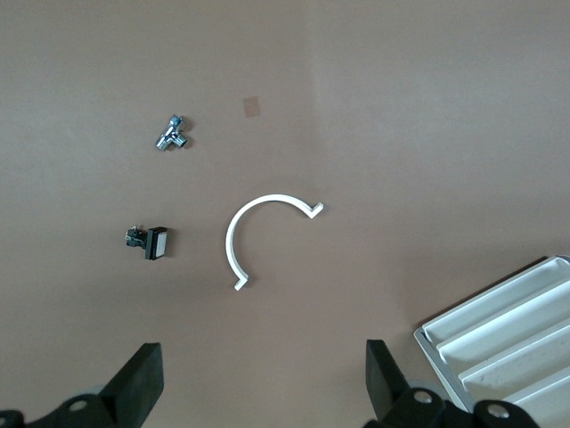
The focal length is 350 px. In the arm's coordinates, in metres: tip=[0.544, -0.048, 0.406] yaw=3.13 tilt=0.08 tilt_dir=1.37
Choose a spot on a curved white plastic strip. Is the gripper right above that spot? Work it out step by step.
Curved white plastic strip: at (312, 213)
Where the gripper would land: (285, 214)
Error right in the image ≈ 0.043 m
Error up in the image ≈ 0.003 m
Image right, in the arm's axes = (cos(yaw), sin(yaw)) = (cos(3.13), sin(3.13)) = (-1.000, 0.012)
Image up, in the arm's axes = (-sin(yaw), cos(yaw)) = (-0.012, -1.000)
Move = error right × image right + error up × image up = 0.043 × (-1.000, 0.012) + 0.003 × (-0.012, -1.000) = (-0.043, -0.002) m
New position = tip + move = (0.544, -0.048) + (-0.043, -0.002) = (0.501, -0.050) m
Distance to move = √((-0.043)² + (-0.002)²) = 0.043 m
Lined up (within 0.02 m)? 0.043 ≥ 0.02, so no
